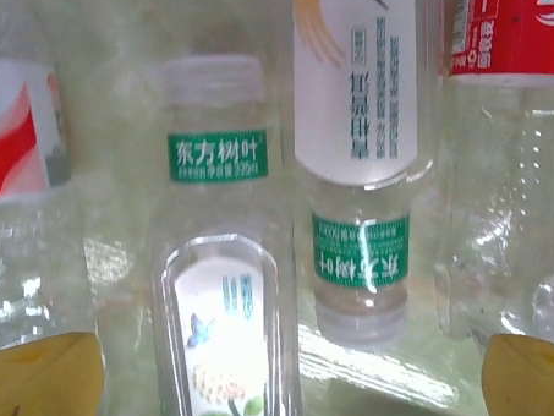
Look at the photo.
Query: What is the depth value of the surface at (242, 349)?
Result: The camera is 183 millimetres from the surface at (242, 349).
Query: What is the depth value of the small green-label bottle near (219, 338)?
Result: The camera is 181 millimetres from the small green-label bottle near (219, 338).
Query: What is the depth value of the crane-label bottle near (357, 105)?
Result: The camera is 161 millimetres from the crane-label bottle near (357, 105).
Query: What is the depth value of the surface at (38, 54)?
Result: The camera is 181 millimetres from the surface at (38, 54).
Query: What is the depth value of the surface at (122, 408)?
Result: The camera is 247 millimetres from the surface at (122, 408).
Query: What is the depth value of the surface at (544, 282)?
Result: The camera is 198 millimetres from the surface at (544, 282).
